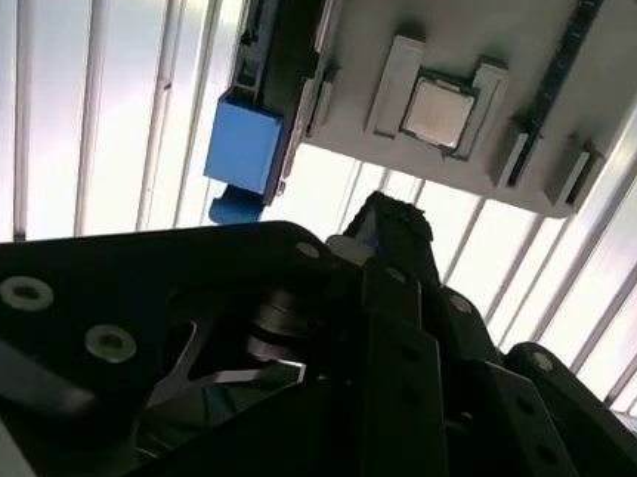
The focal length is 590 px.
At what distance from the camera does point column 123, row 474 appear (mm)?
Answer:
Approx. 73 mm
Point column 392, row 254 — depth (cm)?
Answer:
Approx. 13.9 cm
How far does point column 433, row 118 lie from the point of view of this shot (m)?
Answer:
Approx. 0.322 m
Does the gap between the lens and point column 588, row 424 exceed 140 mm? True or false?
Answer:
False
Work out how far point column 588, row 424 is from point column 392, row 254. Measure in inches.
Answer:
Approx. 2.2 in
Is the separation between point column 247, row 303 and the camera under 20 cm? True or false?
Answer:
True
